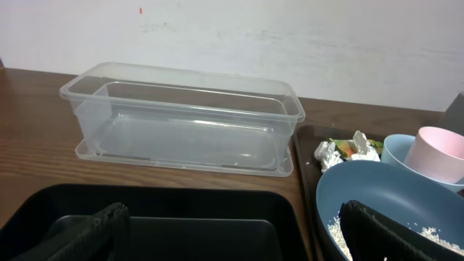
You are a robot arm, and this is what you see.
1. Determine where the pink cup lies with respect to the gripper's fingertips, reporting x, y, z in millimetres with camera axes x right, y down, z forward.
[262, -3, 205]
